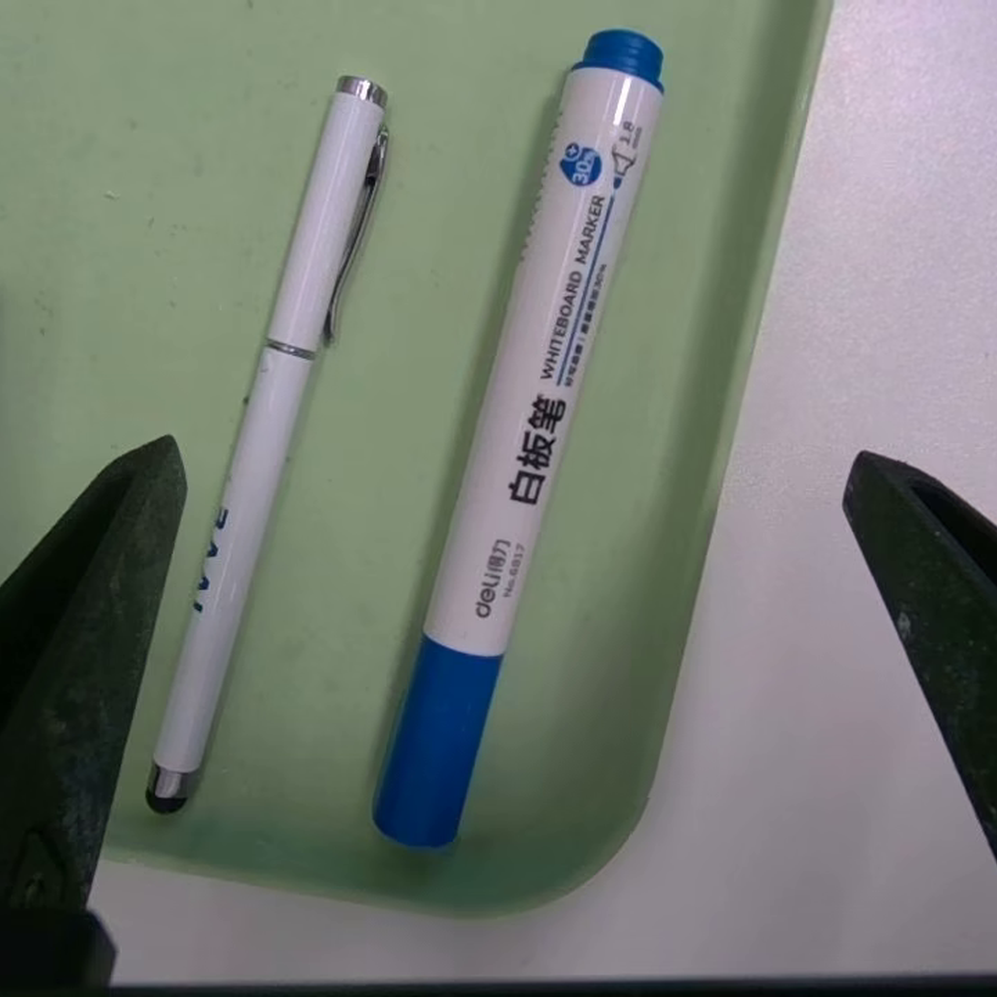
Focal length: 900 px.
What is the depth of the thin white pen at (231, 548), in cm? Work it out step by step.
Physical span: about 13.7 cm
Edge pixels: (153, 809), (372, 82)
Span in pixels = sqrt((372 - 153)^2 + (809 - 82)^2) = 759 px
Distance = focal length * physical span / span in pixels = 900 * 13.7 / 759 = 16.2 cm
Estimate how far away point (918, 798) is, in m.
0.177
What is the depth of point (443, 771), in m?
0.159
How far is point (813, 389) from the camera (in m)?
0.165
